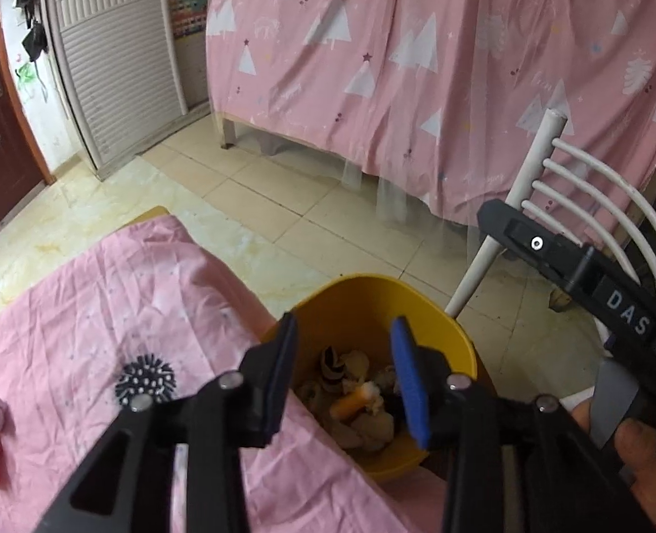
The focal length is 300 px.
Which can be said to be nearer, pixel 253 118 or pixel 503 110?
pixel 503 110

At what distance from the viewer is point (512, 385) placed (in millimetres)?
857

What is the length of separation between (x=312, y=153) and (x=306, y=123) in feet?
1.180

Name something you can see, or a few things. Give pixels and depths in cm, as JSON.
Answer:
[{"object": "white slatted wardrobe", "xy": [112, 69], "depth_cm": 116.0}, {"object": "black spiky ball", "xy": [146, 378], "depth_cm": 17.6}, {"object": "pink cloth", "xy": [108, 317], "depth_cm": 19.8}, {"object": "yellow bin", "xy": [365, 302], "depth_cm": 40.1}]

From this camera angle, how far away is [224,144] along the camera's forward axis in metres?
1.642

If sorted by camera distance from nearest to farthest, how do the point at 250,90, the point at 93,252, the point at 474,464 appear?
the point at 474,464, the point at 93,252, the point at 250,90

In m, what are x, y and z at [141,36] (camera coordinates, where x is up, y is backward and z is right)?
(1.344, -1.167, -1.149)

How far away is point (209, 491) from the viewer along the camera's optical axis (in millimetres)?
45

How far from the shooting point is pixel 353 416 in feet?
1.449

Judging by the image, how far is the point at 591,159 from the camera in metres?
0.252

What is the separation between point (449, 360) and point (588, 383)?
1054 mm

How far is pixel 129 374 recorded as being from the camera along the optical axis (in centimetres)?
17.5

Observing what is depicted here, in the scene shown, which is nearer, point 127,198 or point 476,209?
point 476,209

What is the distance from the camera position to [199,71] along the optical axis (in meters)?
1.722

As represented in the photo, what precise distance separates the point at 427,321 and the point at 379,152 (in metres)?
0.864

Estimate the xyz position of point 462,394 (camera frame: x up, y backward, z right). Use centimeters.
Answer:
(-3.5, -7.1, 3.6)

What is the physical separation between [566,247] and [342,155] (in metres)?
1.165

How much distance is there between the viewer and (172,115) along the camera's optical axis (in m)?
1.742
